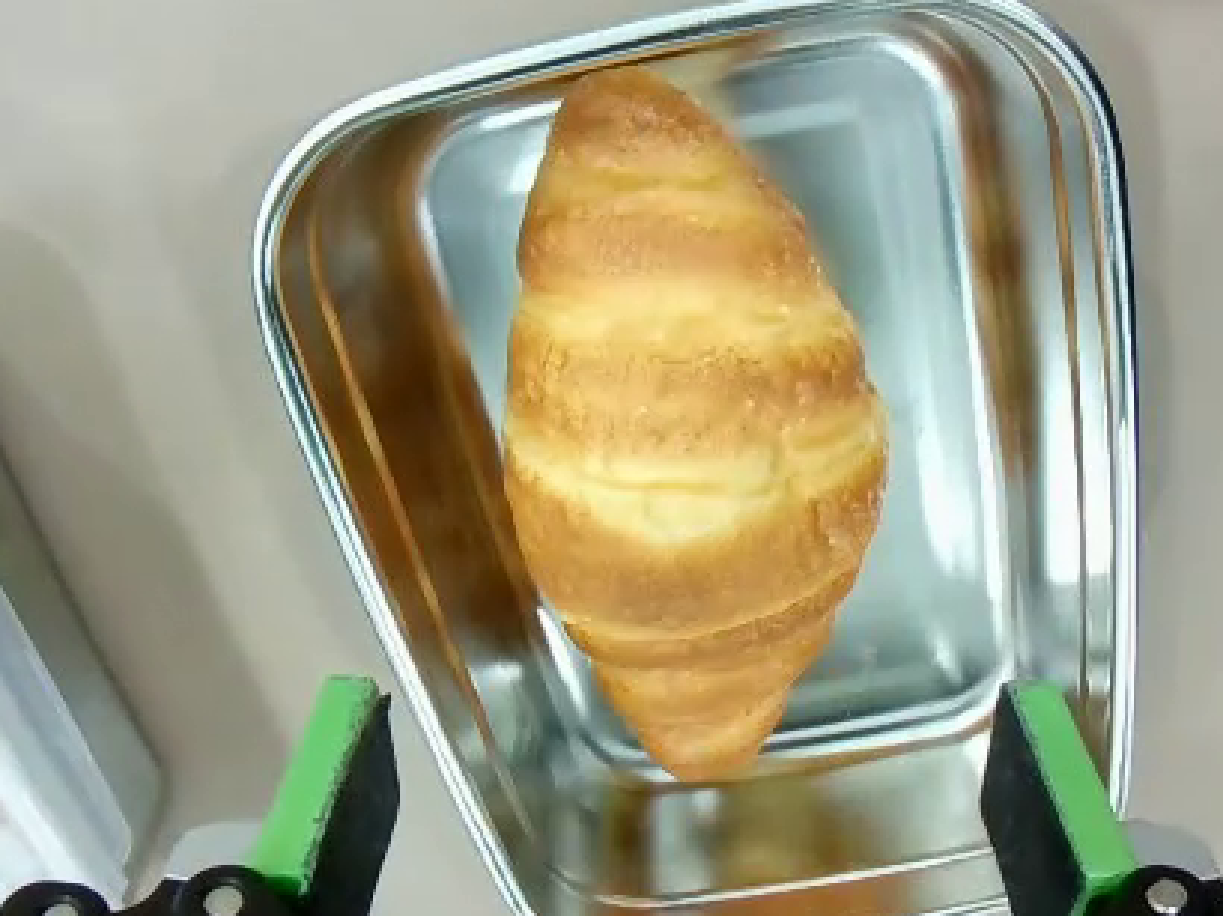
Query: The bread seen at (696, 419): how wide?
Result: It's about 65 millimeters across.
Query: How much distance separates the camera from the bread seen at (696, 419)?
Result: Close to 168 millimeters.
